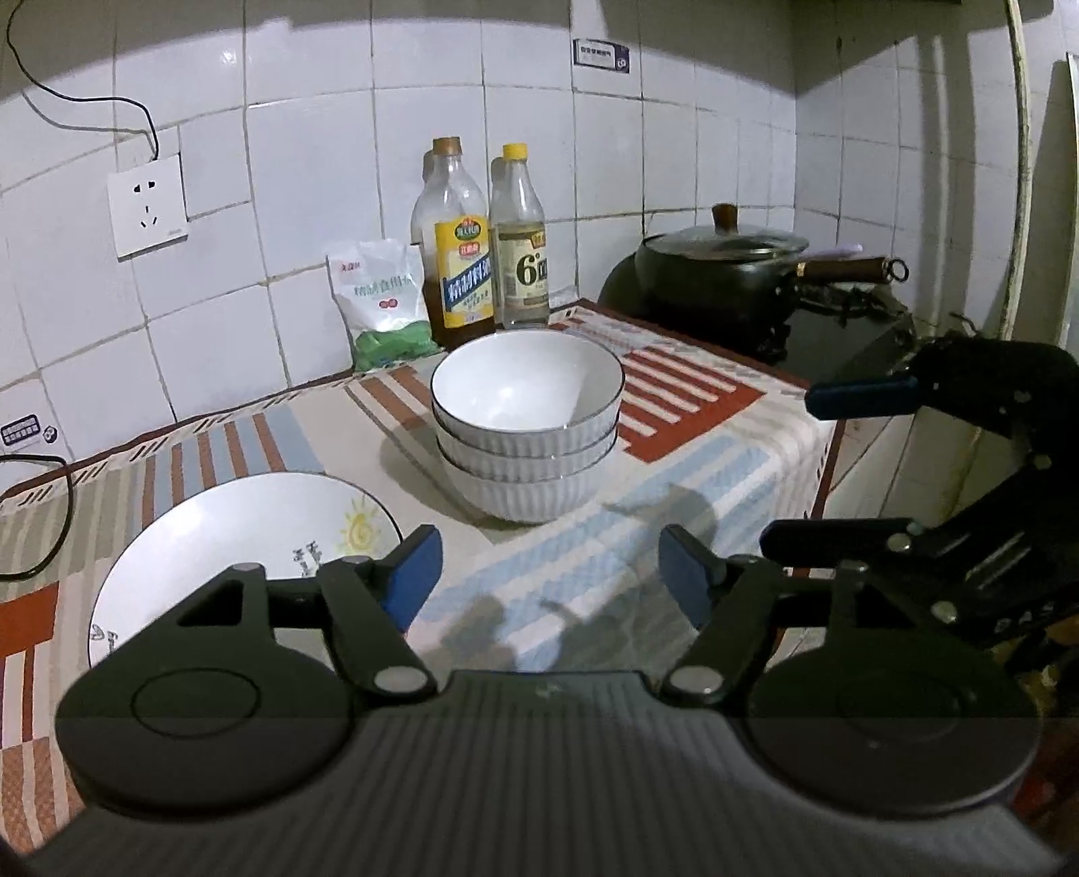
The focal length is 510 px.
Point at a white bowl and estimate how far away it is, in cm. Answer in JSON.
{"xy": [522, 391], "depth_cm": 36.5}
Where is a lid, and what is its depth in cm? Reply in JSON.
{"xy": [725, 241], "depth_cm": 62.6}
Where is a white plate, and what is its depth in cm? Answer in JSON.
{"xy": [286, 522], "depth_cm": 29.0}
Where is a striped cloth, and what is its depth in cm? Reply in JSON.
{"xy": [721, 452], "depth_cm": 39.9}
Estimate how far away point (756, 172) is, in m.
0.965
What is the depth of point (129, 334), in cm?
40.4
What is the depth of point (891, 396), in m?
0.188
